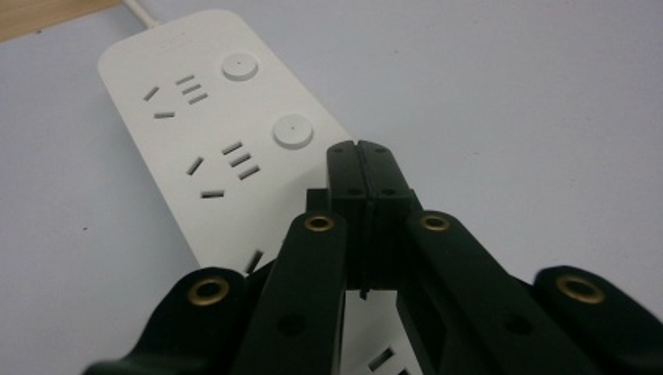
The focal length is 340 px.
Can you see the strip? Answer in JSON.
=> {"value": true}
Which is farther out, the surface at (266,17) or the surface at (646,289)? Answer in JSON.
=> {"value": "surface at (266,17)"}
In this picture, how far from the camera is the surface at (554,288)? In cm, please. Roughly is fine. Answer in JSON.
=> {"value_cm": 6}
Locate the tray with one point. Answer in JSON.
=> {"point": null}
